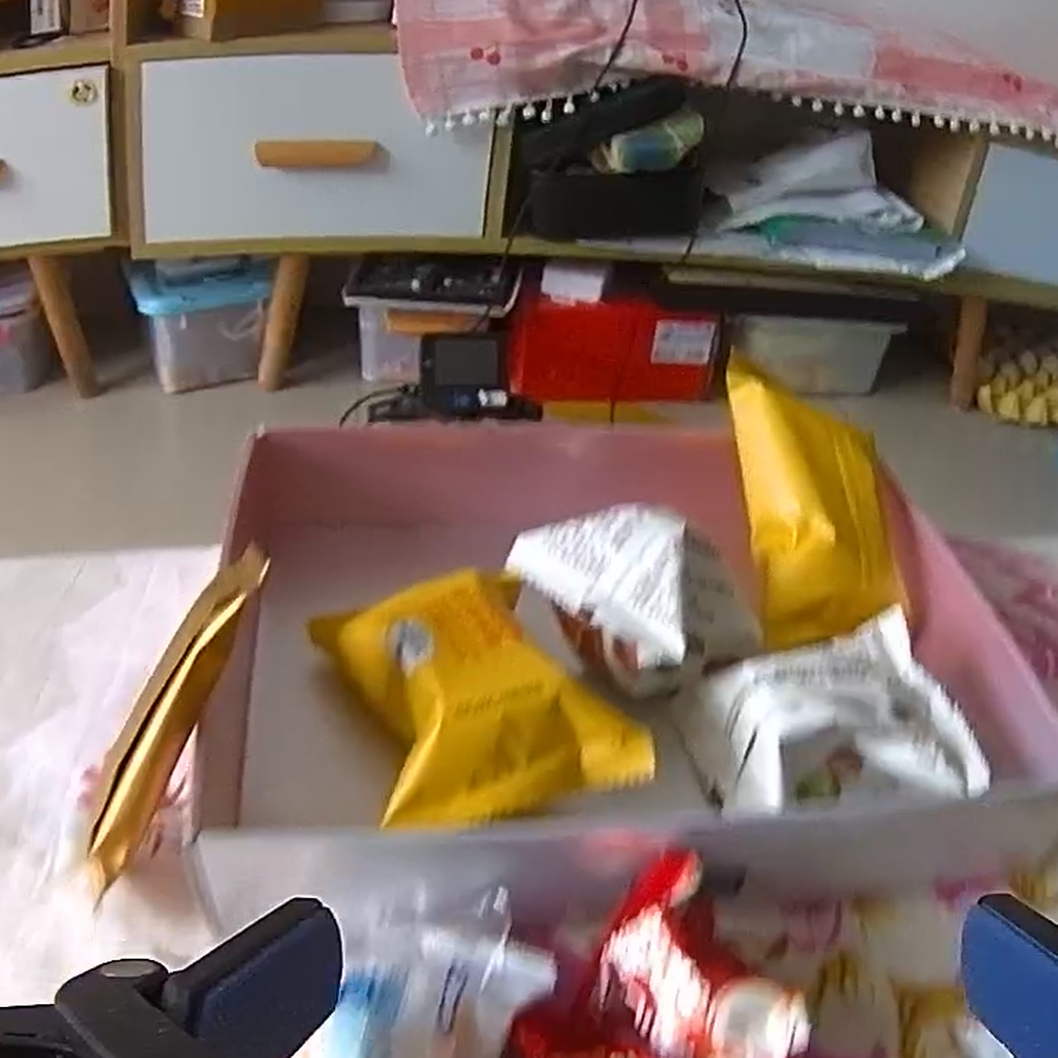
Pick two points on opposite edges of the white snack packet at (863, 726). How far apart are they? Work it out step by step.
True size: about 8.0 cm
Edges: (707, 783), (948, 696)
Size in the image = sqrt((948 - 707)^2 + (783 - 696)^2) = 256 px
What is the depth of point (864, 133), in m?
1.078
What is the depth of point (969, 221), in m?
1.101
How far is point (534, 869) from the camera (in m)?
0.248
